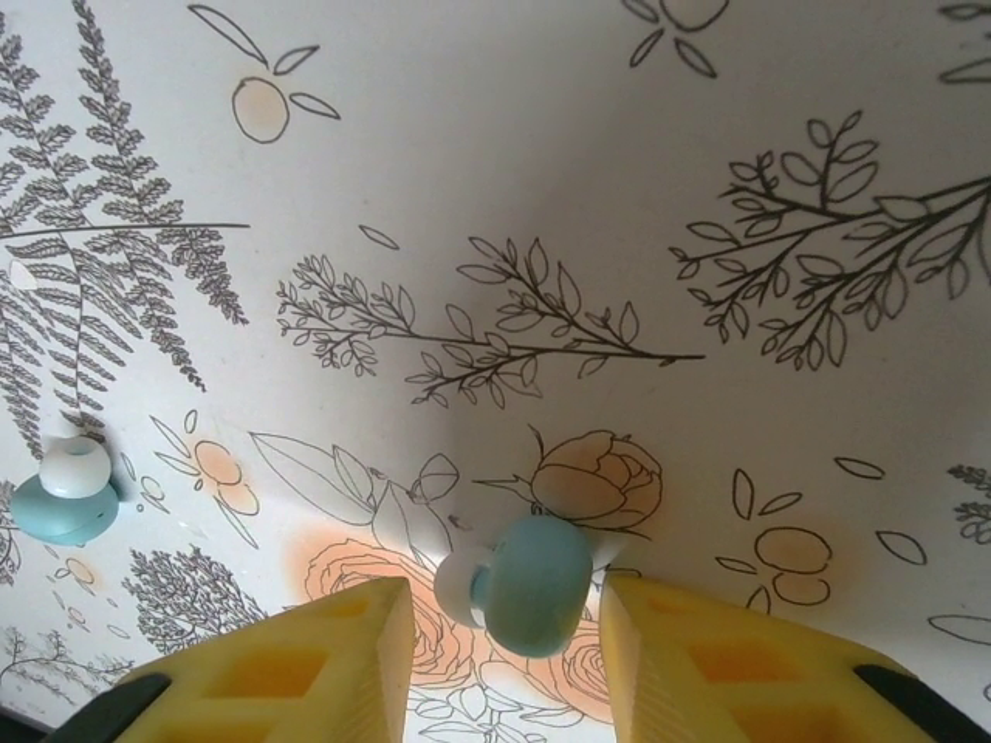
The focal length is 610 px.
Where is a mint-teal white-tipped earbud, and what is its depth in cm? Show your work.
Pixel: (527, 581)
Edges: (489, 633), (548, 516)
Span in pixels = √((548 − 489)² + (633 − 516)²) = 131 px
Real span ≈ 1.9 cm
Depth = focal length × real span ÷ span in pixels = 610 × 1.9 ÷ 131 = 8.8 cm
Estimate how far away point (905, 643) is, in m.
0.08
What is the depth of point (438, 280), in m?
0.08
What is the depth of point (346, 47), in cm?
6.8
